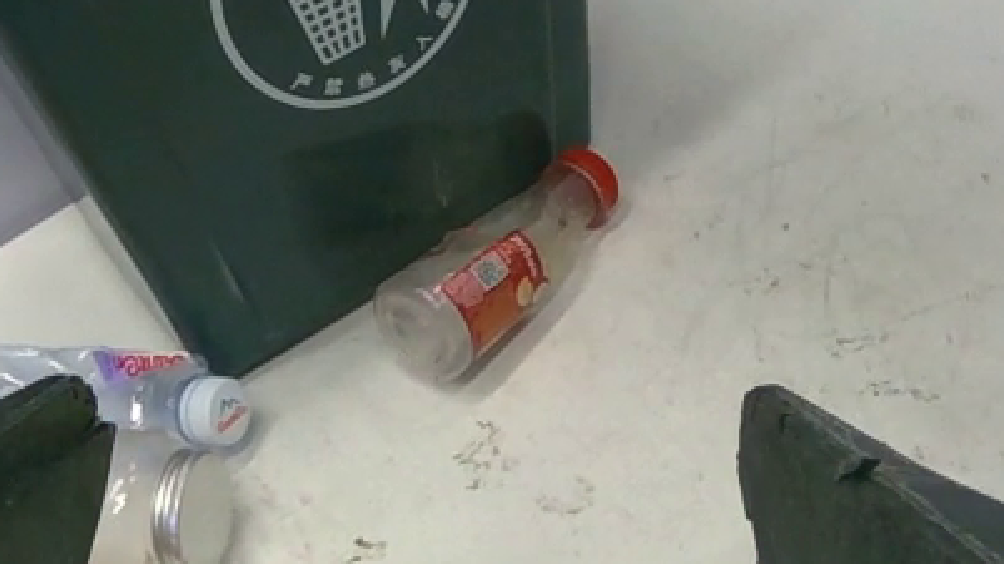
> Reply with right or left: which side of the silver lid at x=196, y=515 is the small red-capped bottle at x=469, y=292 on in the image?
right
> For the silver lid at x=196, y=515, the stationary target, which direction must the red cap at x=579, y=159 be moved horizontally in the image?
left
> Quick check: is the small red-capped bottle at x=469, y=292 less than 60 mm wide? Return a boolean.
true
